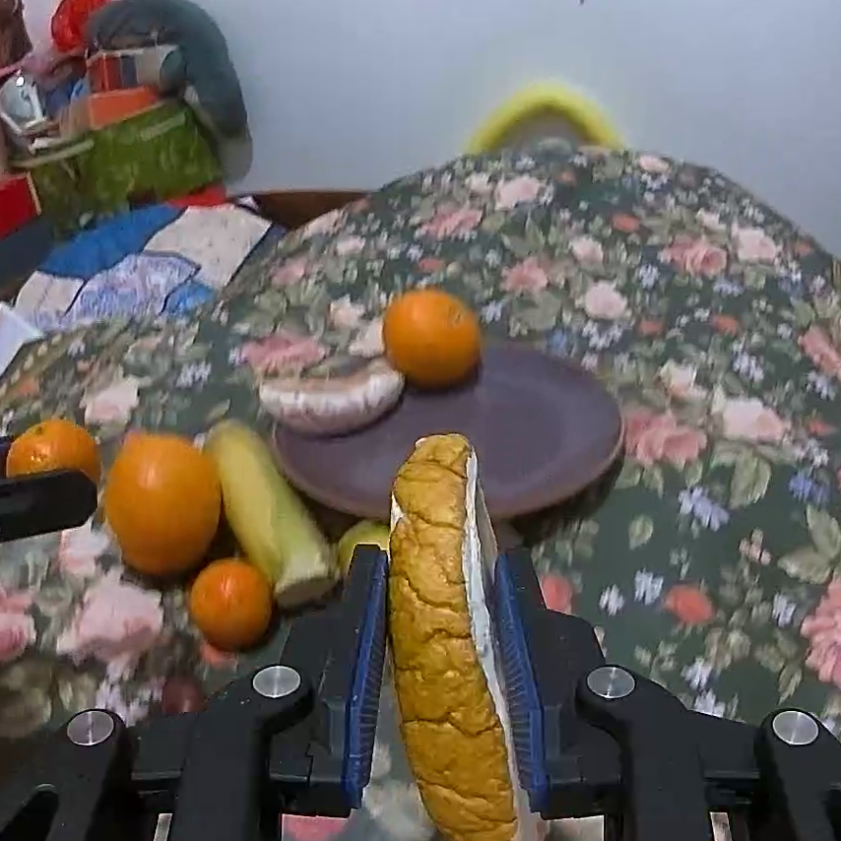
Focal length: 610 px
- Quick one: is the orange at [427, 329] under 9 cm wide? Answer yes or no.
- yes
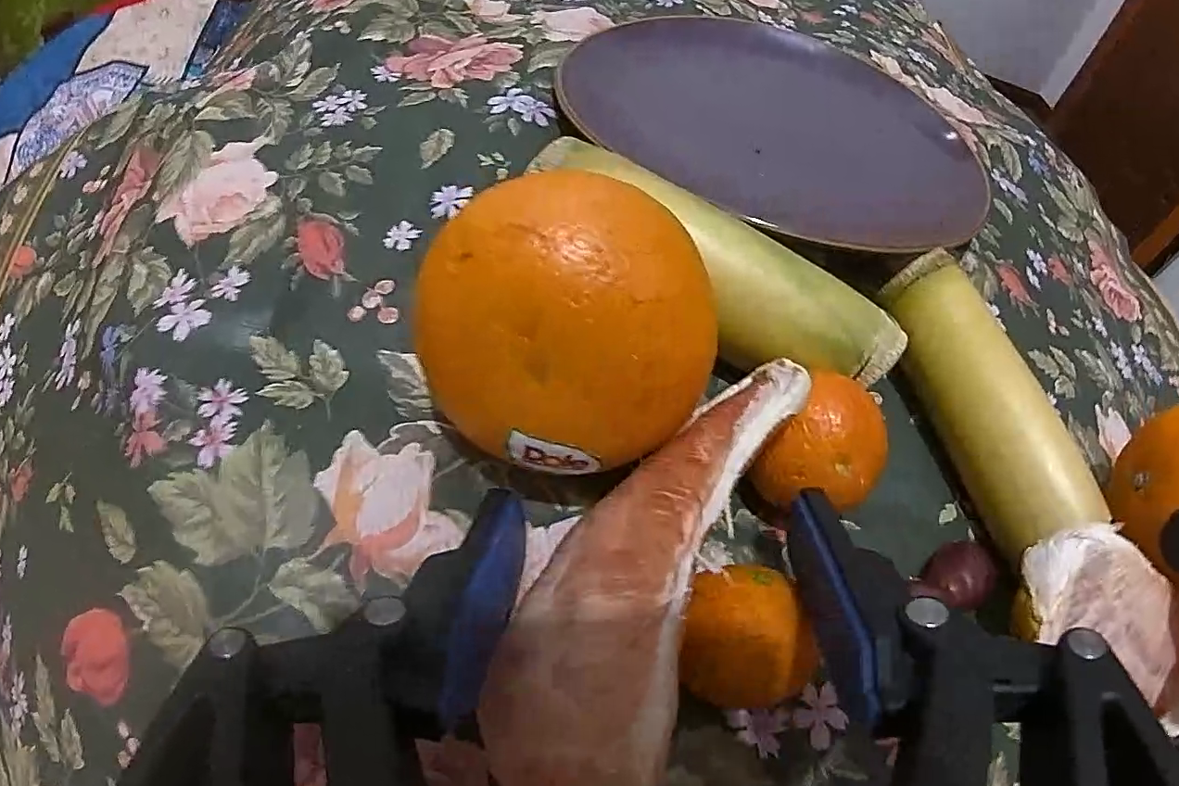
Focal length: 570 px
- Quick one: is the large Dole orange at [566, 322] under 8 cm wide? Answer yes or no.
- yes
